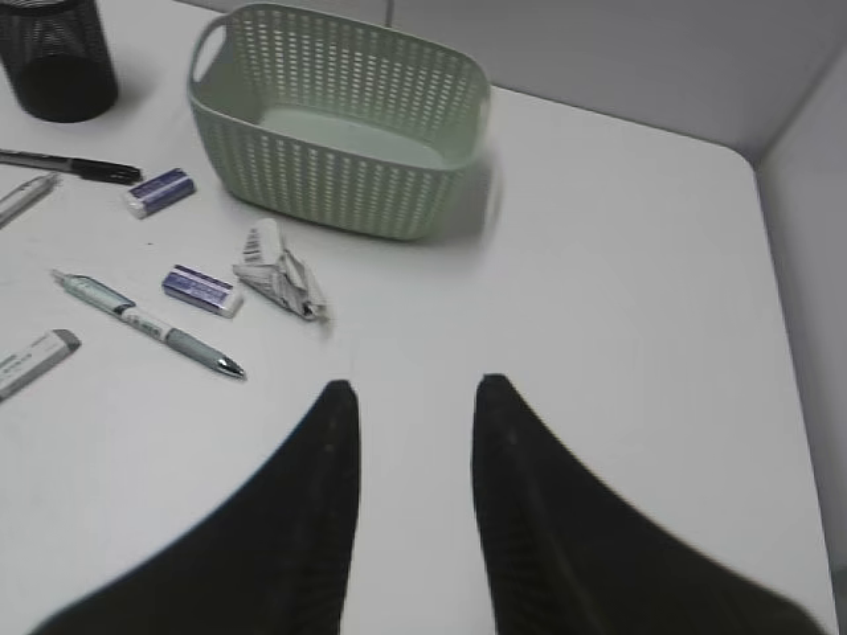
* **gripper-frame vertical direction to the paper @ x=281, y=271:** down
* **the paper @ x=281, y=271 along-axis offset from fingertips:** 30.6 cm
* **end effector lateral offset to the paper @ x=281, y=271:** left: 8.7 cm
